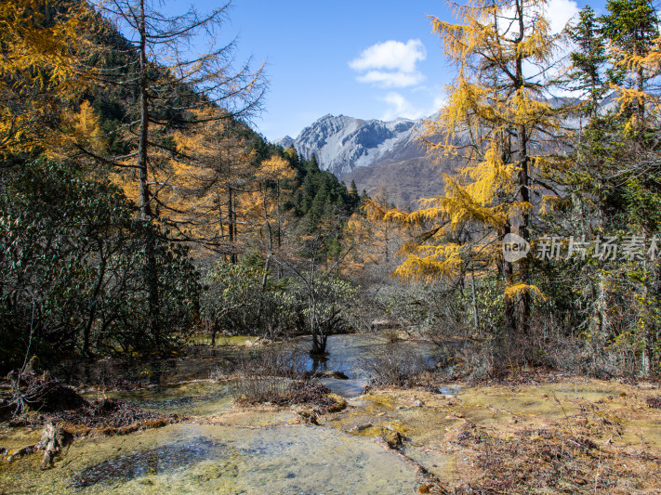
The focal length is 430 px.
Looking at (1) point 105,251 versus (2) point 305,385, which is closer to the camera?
(2) point 305,385

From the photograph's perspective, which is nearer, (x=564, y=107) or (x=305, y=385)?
(x=305, y=385)

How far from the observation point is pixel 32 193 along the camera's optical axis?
692cm

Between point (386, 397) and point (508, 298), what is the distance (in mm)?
4145

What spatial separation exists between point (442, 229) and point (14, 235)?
837 cm

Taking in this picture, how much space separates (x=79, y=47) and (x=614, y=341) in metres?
12.9

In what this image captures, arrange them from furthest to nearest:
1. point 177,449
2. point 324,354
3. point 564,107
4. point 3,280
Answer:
point 324,354 > point 564,107 > point 3,280 > point 177,449

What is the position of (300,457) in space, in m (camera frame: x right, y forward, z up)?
(-0.28, 4.08, -2.01)

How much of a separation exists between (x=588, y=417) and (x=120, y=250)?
819cm

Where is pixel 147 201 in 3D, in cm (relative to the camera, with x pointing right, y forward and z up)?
(-454, 1062, 113)

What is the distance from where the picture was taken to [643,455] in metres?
4.05

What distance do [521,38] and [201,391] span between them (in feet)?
31.6

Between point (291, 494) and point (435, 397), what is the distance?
395cm

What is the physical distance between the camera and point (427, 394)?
692 centimetres

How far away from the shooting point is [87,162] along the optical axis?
10148mm

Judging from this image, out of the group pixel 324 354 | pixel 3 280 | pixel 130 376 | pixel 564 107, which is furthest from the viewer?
pixel 324 354

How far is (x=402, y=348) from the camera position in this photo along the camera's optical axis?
1194 centimetres

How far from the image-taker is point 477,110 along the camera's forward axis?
895 cm

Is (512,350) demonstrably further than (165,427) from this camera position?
Yes

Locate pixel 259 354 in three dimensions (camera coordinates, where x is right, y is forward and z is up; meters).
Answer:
(-1.63, 9.88, -2.48)

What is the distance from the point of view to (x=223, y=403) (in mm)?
6238

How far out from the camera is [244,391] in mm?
6241

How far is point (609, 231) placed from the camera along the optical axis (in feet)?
28.5
